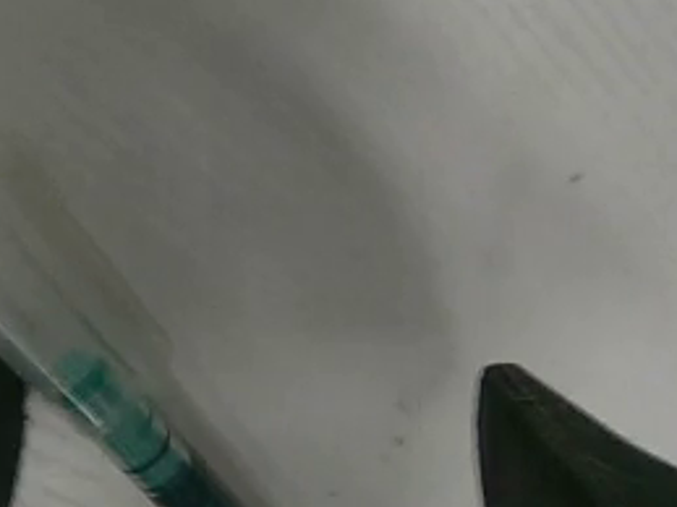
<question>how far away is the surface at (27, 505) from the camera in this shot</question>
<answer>Close to 16.0 cm.</answer>
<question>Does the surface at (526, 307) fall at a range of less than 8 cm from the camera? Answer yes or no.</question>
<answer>No.</answer>
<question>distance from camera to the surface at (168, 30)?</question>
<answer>12.1 cm, roughly.</answer>
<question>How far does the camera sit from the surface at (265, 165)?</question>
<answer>Its depth is about 13.5 cm.</answer>
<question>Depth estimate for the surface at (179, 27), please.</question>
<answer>Its depth is about 12.1 cm.</answer>
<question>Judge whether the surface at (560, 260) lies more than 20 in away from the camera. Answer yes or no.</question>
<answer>No.</answer>
